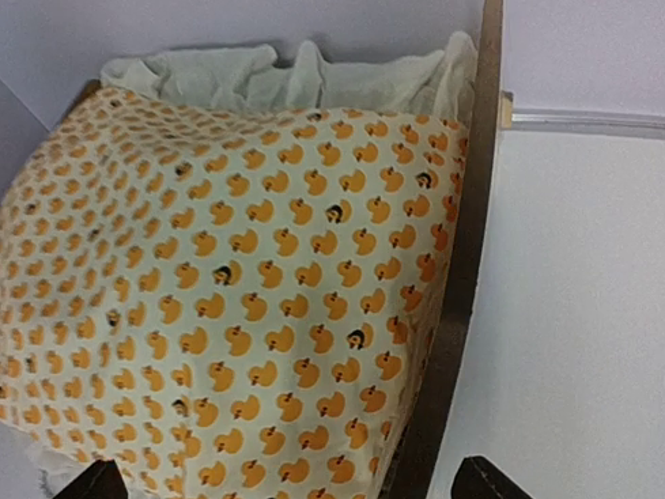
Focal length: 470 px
Estimate the camera's range to the spot at pixel [210, 60]. -> 46.5 cm
Find which of the spot at pixel [359, 340] and the spot at pixel [53, 189] lies farther from the camera. -> the spot at pixel [53, 189]
Is the spot at pixel [0, 166] nearer to the camera than the spot at pixel [559, 288], or the other way round? -> the spot at pixel [559, 288]
Distance from camera: which is greater, the spot at pixel [19, 106] or the spot at pixel [520, 99]? -> the spot at pixel [19, 106]
